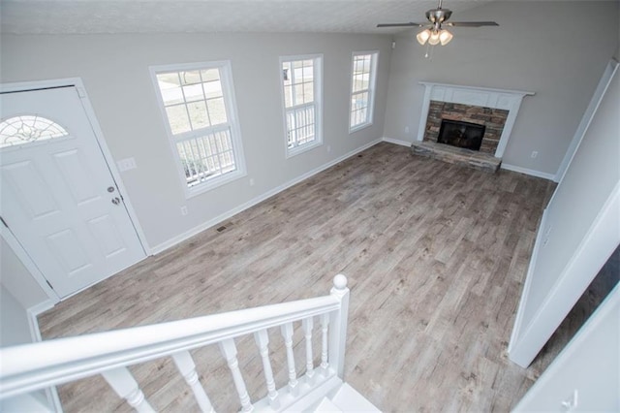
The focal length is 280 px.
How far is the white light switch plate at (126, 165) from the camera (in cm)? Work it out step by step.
Endpoints: (117, 167), (136, 161)
Actual size ≈ 21.6 cm
Size in the image = √((136 - 117)² + (167 - 161)²) = 20 px
Distance = focal length · actual size / size in the image = 280 · 21.6 / 20 = 302.4 cm
